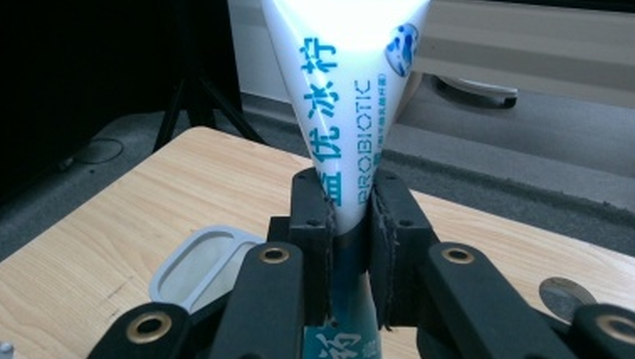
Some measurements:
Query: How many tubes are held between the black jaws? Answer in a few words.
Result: Just one tube
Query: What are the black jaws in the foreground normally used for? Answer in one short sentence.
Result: They are used to grip and hold objects.
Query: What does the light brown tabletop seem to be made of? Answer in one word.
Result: Wood
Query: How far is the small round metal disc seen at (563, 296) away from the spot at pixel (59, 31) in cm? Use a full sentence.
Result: The vector from the small round metal disc seen at (563, 296) to the spot at pixel (59, 31) has a length of 153.3 centimeters.
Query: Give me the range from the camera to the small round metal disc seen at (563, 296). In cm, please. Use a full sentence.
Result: Relative to the camera, the small round metal disc seen at (563, 296) sits at a depth of 36.8 centimeters.
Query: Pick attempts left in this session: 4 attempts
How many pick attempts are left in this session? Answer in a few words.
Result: 4 attempts
